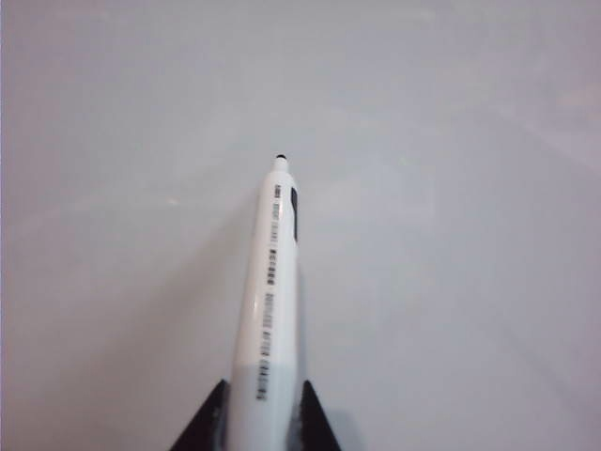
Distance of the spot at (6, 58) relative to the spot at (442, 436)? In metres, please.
Between the spot at (442, 436) and the spot at (6, 58), the distance is 0.352 m.
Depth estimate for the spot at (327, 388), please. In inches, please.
Looking through the camera, the spot at (327, 388) is about 10.9 in away.
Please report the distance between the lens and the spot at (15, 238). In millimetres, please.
The depth of the spot at (15, 238) is 286 mm.
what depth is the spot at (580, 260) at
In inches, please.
From the viewpoint of this photo, the spot at (580, 260) is 8.9 in away.
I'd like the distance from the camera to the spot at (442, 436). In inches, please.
In this image, the depth of the spot at (442, 436) is roughly 11.1 in.
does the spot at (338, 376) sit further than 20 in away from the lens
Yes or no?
No
